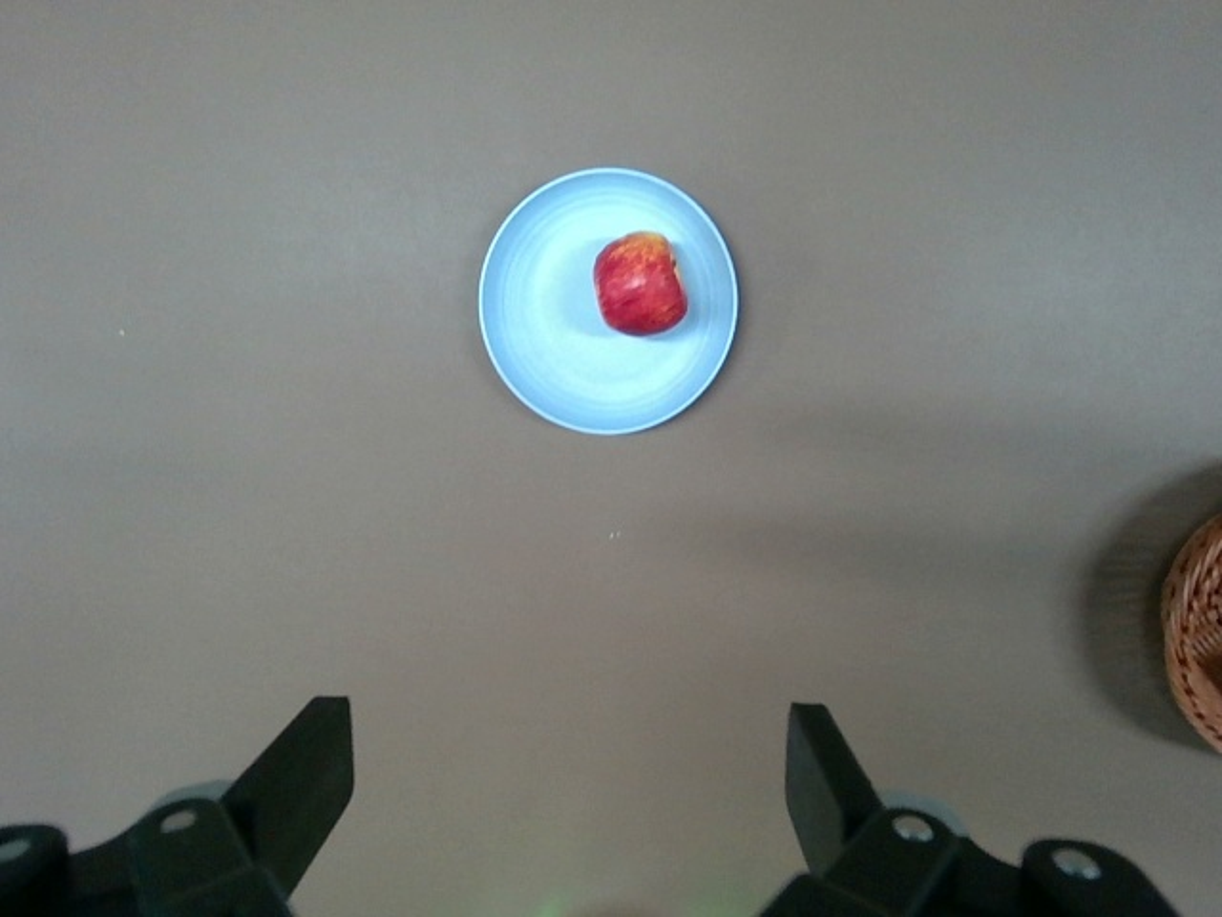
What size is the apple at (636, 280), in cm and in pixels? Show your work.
Actual span: about 7.0 cm
Opposite edges: (625, 237), (651, 335)
Apparent span = sqrt((651 - 625)^2 + (335 - 237)^2) = 101 px
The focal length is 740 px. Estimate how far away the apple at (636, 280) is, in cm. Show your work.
Distance from the camera = focal length * actual span / apparent span = 740 * 7.0 / 101 = 51.3 cm
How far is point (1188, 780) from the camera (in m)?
0.625
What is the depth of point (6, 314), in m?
0.635
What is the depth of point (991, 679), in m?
0.623
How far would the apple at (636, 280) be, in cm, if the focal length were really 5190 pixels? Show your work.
Distance from the camera = focal length * actual span / apparent span = 5190 * 7.0 / 101 = 359.7 cm
